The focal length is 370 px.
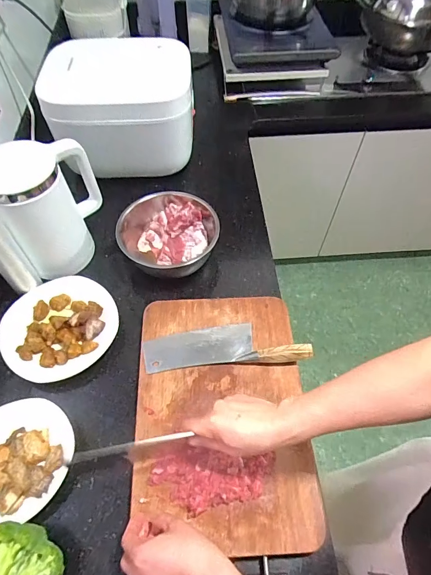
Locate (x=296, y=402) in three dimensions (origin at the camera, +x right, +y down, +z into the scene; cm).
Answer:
(9.8, 13.8, 44.7)

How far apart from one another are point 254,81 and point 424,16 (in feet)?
1.612

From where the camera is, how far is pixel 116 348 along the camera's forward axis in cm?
65.9

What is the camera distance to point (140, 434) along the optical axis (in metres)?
0.561

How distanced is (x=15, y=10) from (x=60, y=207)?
1.398ft

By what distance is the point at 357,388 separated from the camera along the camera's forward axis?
414mm

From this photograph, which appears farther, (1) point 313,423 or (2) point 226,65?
(2) point 226,65

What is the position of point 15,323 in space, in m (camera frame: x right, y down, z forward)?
(-0.355, 0.063, 0.657)

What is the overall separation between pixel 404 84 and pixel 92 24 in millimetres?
939

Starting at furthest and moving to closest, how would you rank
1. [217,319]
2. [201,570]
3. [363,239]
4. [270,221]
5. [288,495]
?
[363,239], [270,221], [217,319], [288,495], [201,570]

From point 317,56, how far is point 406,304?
1.066 metres

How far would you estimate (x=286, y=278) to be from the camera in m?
1.639

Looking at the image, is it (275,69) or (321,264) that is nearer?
(275,69)

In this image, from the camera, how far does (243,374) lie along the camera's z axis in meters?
0.617

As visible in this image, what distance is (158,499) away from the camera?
51.7cm

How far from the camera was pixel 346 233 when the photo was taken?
156.7 centimetres

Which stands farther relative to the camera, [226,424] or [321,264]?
[321,264]

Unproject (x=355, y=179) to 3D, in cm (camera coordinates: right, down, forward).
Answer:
(50.8, -39.0, 133.6)

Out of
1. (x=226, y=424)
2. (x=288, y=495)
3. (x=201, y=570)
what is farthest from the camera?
(x=288, y=495)

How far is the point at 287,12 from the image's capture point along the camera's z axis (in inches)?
38.38

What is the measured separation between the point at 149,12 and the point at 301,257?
104.7cm

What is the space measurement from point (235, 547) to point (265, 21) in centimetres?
119.4

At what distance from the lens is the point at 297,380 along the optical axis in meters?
0.615
